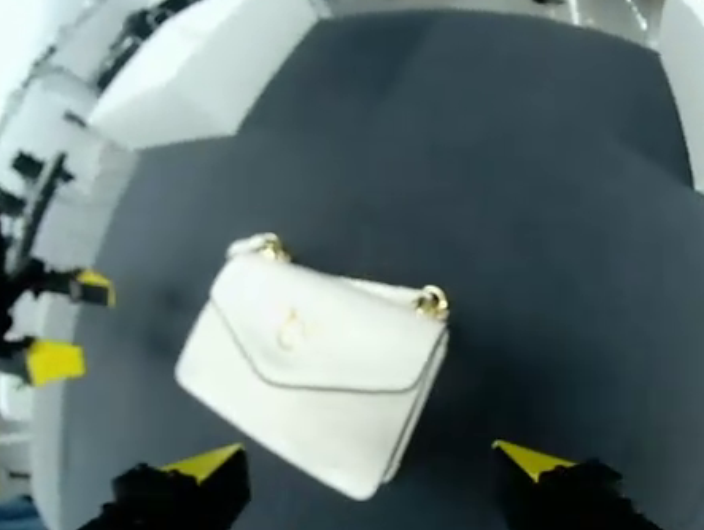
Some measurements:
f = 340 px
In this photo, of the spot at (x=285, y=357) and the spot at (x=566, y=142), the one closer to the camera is the spot at (x=285, y=357).
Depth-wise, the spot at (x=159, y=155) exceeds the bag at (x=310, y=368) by 12.5 in.
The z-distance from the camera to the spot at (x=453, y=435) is 8.8 in.
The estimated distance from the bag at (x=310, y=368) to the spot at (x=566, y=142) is 12.5 in.
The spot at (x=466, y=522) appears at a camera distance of 7.5 in.
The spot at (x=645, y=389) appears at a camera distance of 7.0 in.
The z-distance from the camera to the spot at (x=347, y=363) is 8.3 in.
